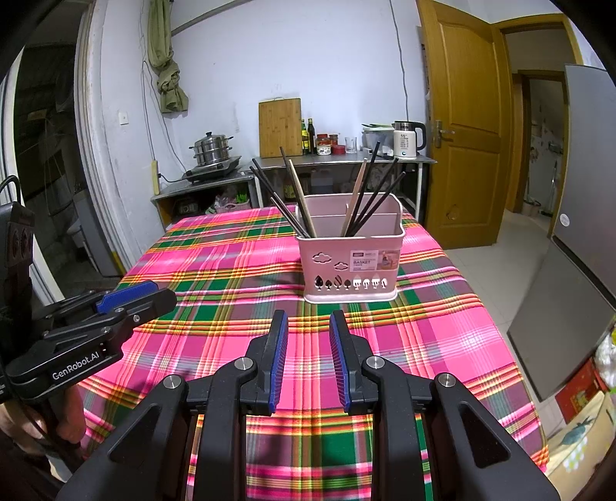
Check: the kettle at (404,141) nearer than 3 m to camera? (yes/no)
Yes

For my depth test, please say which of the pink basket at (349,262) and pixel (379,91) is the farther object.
pixel (379,91)

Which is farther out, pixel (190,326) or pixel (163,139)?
pixel (163,139)

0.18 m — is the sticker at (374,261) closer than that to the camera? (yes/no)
No

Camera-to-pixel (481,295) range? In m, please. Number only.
1.23

